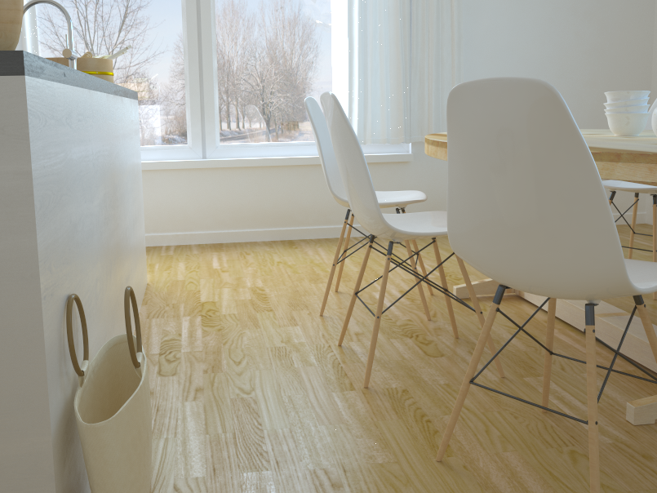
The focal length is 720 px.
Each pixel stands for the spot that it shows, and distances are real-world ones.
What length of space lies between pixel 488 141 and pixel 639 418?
3.17 ft

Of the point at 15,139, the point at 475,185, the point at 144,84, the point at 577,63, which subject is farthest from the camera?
the point at 577,63

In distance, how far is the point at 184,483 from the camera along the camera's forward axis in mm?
1676

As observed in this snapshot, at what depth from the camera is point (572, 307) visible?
279cm

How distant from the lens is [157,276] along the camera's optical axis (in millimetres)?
3758

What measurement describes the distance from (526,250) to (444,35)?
11.2 ft

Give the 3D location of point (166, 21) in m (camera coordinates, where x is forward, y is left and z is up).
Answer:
(4.46, 1.02, 1.42)

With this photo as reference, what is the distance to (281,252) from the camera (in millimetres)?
4339

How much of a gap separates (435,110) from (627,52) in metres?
1.44

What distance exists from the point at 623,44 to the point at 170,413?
166 inches

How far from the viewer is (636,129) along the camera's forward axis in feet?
8.52

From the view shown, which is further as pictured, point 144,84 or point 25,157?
point 144,84

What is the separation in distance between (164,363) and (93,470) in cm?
120

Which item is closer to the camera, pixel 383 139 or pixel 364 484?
pixel 364 484

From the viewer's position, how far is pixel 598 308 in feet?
8.94

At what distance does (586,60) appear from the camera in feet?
16.1

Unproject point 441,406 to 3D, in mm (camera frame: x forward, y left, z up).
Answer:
(2097, -321, -455)

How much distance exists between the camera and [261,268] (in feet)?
12.8

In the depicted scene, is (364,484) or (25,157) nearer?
(25,157)

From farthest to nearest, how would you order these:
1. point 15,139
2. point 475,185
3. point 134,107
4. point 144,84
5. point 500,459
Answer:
point 144,84 > point 134,107 > point 500,459 > point 475,185 > point 15,139

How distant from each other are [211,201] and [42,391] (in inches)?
136

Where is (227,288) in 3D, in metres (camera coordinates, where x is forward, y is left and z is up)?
(3.48, 0.49, -0.20)

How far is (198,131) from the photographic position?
181 inches
